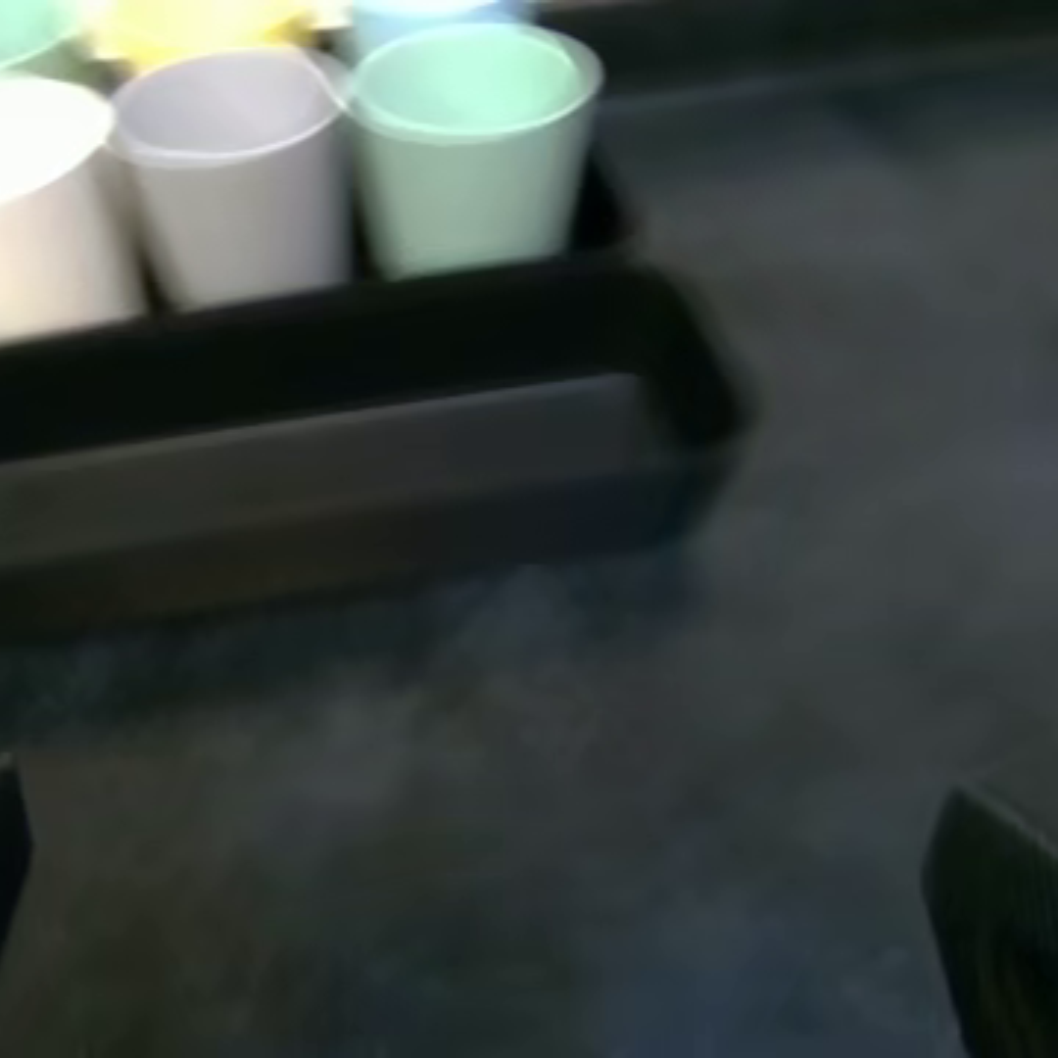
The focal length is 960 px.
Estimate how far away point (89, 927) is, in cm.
22.1
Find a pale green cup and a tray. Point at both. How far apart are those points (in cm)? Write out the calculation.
Pale green cup: at (477, 92), depth ≈ 32.1 cm
Tray: at (292, 445), depth ≈ 31.6 cm
Gap in the image plane ≈ 13.5 cm
Depth gap = 32.1 − 31.6 = 0.5 cm
Straight-line distance = √(gap in the image plane² + depth gap²) = √(13.5² + 0.5²) = 13.5 cm
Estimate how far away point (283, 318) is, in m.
0.295
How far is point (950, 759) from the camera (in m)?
0.236
